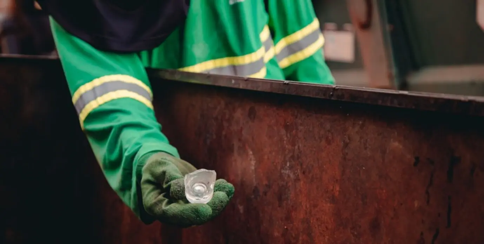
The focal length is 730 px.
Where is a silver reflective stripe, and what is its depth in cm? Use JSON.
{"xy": [107, 90], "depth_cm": 162.0}
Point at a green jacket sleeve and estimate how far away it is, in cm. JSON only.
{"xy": [112, 111], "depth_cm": 160.3}
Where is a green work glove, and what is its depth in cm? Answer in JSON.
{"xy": [173, 193], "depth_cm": 138.6}
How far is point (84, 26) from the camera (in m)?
1.673
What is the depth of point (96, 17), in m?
1.668
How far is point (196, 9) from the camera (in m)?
1.816
